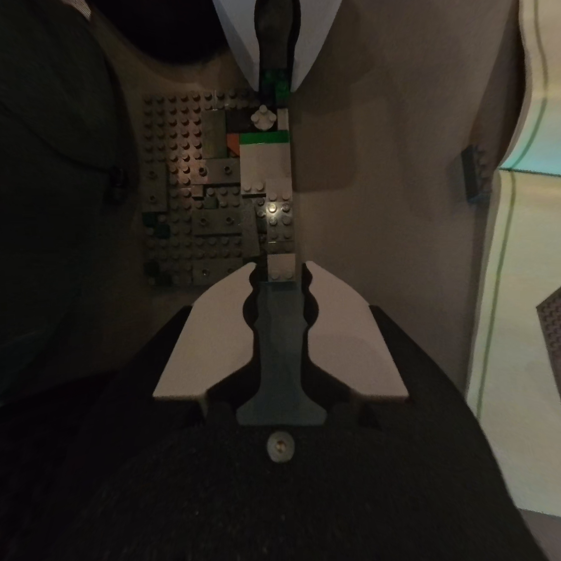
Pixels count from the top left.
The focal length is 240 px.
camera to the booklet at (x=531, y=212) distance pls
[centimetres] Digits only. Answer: 14.2
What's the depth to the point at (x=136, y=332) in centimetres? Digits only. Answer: 15.7
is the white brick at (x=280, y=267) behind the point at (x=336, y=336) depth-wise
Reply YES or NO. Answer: YES
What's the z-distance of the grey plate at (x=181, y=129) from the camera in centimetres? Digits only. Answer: 15.5
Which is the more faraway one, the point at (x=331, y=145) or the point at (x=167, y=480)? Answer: point at (x=331, y=145)
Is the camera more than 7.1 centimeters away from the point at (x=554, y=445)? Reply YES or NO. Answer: YES
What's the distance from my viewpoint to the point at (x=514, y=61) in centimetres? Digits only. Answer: 15.0
